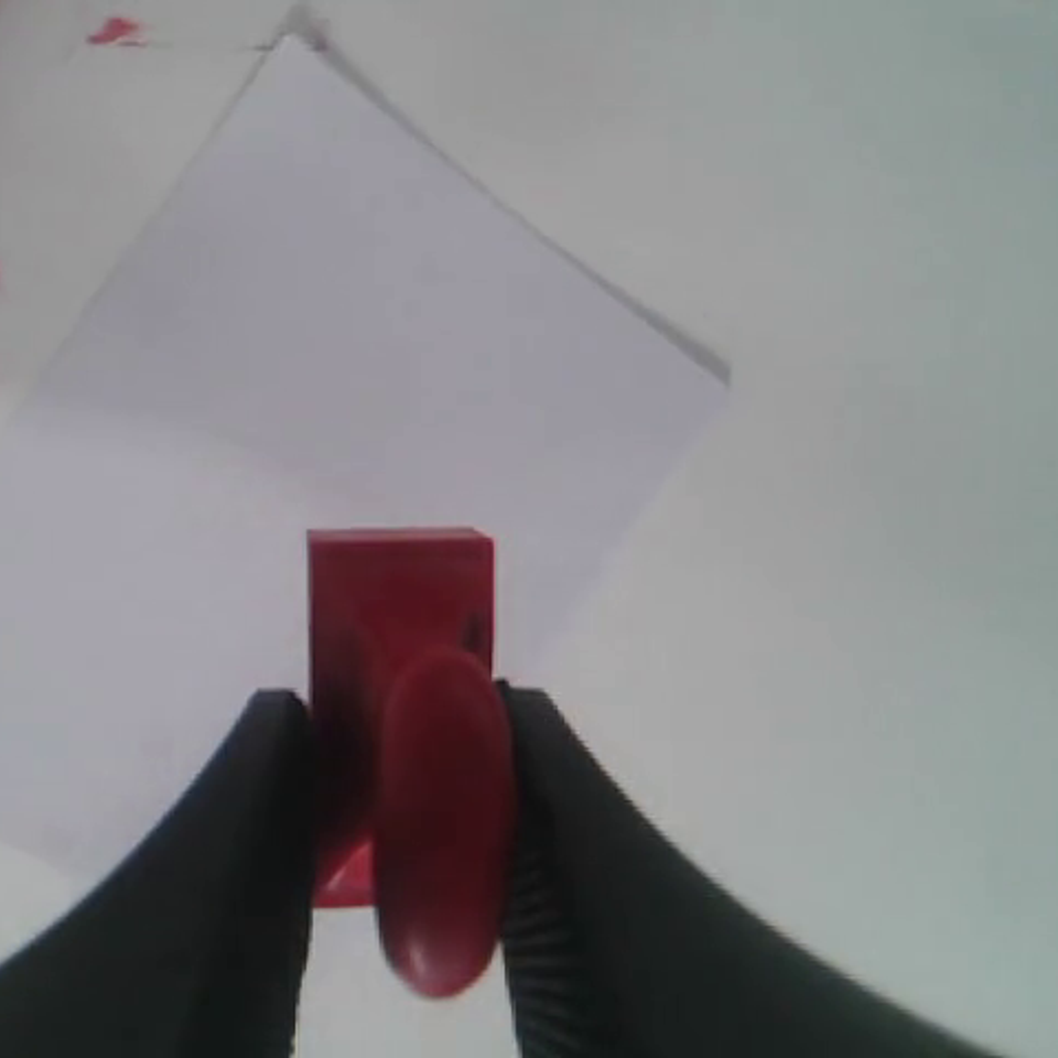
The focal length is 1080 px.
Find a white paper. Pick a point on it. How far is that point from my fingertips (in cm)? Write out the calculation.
Where the fingertips would meet: pixel (397, 768), depth: about 12.0 cm
White paper: pixel (333, 340), depth: about 19.4 cm
Ahead = object depth - fingertip depth = 19.4 - 12.0 = 7.4 cm
Right of the fingertips: about -1.0 cm
Down from the fingertips: about -5.7 cm
Distance = sqrt(ahead^2 + right^2 + down^2) = sqrt(7.4^2 + (-1.0)^2 + (-5.7)^2) = 9.4 cm
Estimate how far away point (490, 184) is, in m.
0.20
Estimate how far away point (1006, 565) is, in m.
0.22
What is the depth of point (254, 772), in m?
0.10
